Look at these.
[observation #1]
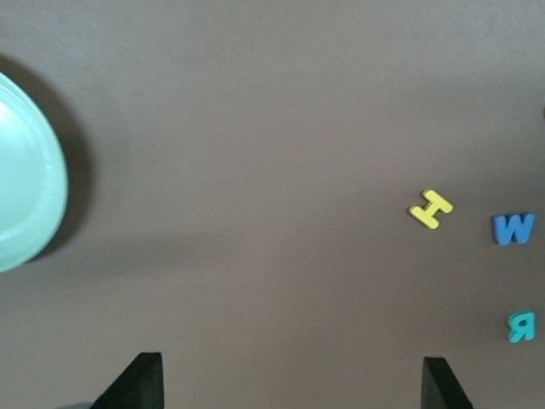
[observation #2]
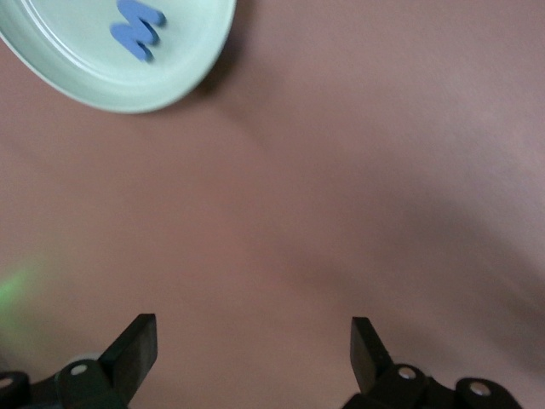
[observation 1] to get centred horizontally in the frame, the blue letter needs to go left.
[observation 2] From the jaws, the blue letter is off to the left as seen in the photo.
